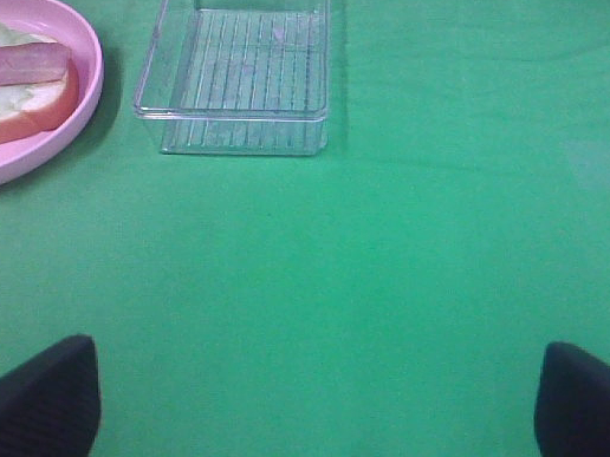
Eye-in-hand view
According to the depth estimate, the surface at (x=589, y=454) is 4.0 in from the camera.
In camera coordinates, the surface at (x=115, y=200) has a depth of 16.1 in.
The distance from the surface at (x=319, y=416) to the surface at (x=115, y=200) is 8.0 in.
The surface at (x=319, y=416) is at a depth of 12.7 in.
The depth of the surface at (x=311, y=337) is 13.7 in.
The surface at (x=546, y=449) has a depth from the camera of 4.6 in.
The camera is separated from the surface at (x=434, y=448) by 12.2 in.
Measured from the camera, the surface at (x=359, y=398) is 12.9 in away.
